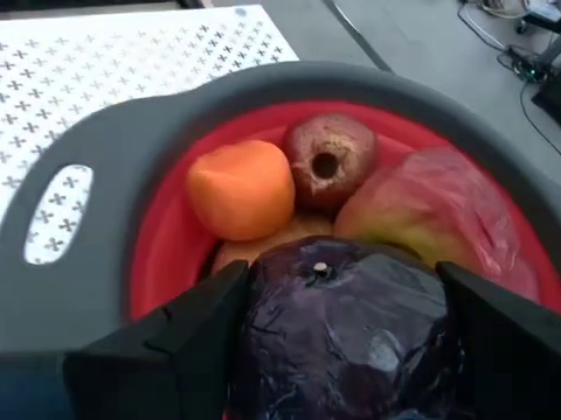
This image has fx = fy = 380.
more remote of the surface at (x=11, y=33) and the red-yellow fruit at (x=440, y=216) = surface at (x=11, y=33)
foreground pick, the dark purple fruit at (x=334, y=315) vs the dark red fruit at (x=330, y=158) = dark purple fruit
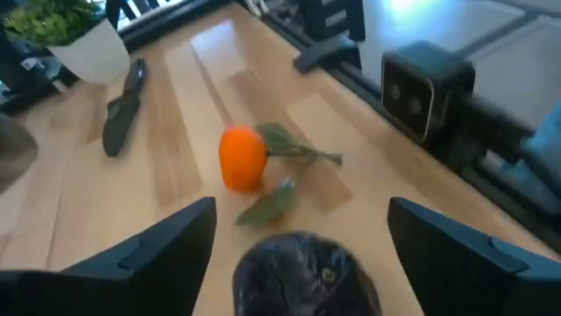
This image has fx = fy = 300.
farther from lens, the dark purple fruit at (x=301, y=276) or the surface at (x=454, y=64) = surface at (x=454, y=64)
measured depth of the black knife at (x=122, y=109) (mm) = 334
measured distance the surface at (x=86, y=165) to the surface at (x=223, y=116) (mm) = 155
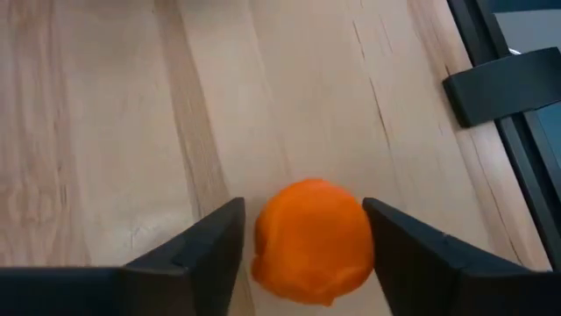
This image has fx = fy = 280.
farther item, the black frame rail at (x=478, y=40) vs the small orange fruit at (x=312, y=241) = black frame rail
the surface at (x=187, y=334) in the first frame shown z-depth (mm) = 67
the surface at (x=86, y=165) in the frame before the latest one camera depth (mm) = 307
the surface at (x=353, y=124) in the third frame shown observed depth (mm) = 128
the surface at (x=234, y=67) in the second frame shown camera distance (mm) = 346
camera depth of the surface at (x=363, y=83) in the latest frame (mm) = 132
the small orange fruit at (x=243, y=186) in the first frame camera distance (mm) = 134
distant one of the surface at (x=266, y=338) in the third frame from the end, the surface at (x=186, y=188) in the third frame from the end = surface at (x=186, y=188) in the third frame from the end
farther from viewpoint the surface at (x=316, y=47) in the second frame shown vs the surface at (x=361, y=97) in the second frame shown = surface at (x=316, y=47) in the second frame shown
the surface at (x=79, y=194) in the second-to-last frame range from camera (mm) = 277
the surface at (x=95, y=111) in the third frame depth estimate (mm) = 123
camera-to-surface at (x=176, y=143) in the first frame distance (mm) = 135
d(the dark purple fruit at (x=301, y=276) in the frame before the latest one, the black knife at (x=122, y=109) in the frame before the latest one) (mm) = 304
